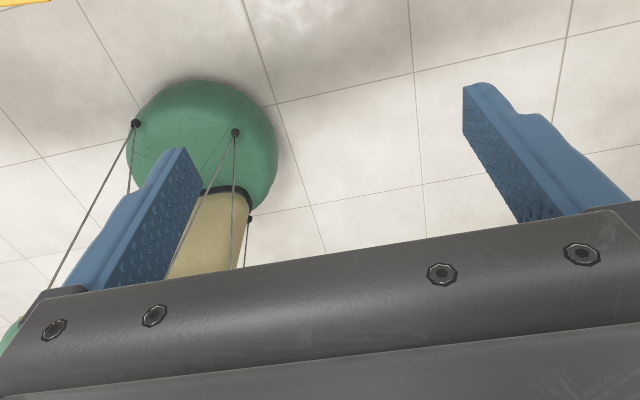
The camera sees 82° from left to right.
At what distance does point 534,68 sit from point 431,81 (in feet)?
1.154

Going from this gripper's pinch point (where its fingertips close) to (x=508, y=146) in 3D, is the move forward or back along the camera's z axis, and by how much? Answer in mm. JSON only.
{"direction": "back", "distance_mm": 48}

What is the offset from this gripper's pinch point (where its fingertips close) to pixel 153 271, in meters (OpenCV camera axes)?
(-0.054, 0.048, -0.033)

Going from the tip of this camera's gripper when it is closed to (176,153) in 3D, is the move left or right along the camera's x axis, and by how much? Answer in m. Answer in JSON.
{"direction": "left", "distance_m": 0.058}

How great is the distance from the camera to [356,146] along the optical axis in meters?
1.476

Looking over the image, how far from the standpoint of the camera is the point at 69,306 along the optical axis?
7.3 centimetres

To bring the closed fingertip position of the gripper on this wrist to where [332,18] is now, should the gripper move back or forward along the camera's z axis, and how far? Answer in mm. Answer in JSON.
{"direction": "forward", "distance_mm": 1030}

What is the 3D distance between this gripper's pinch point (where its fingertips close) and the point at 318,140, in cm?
132.5

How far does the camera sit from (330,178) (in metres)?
1.574

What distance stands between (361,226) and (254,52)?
90.3cm

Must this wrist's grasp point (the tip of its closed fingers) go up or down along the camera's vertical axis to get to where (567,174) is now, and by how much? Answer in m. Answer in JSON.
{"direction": "down", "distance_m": 0.019}

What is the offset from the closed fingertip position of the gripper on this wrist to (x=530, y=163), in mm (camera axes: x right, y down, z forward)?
(53, 15, -56)

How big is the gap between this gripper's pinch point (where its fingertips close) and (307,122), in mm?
1288

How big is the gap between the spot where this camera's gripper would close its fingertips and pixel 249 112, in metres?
1.161

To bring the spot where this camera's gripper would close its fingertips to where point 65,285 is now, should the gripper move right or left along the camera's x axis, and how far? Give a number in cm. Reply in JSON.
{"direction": "left", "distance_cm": 6.9}

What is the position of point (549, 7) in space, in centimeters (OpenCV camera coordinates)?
(72.1, -60.5, 116.2)

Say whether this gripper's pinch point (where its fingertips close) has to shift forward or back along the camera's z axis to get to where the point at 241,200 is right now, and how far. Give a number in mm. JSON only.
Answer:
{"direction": "forward", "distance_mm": 1142}

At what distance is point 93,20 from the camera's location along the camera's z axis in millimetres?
1182

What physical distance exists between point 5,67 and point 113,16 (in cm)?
45.8

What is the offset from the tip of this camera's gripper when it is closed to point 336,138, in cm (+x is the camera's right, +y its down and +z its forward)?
(6.4, -21.7, 130.2)
